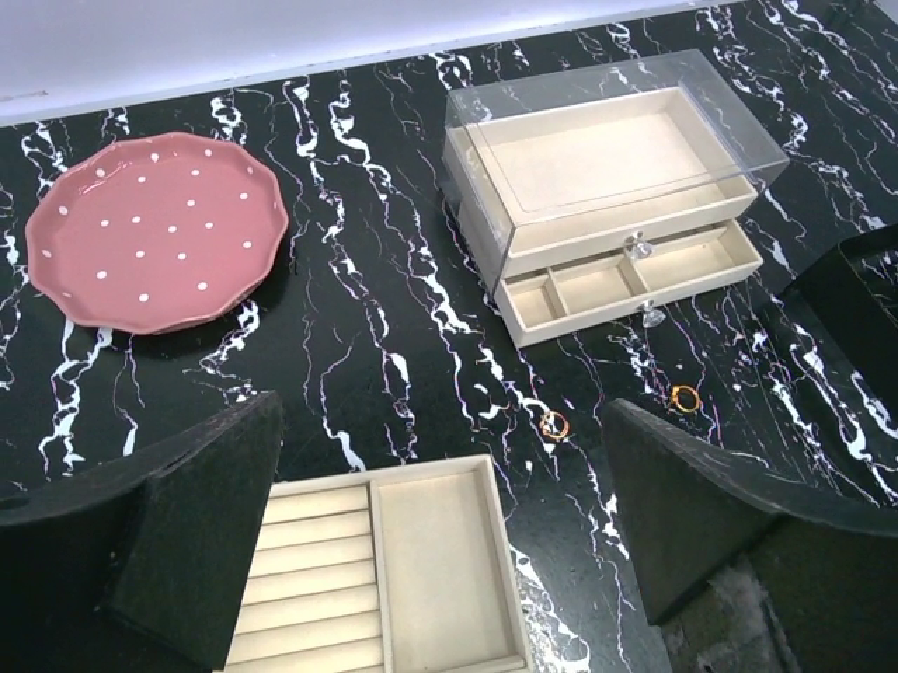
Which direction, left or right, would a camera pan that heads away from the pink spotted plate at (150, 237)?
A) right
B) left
A
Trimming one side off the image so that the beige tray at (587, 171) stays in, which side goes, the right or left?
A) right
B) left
B
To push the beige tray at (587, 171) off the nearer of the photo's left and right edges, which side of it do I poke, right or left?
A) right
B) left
B
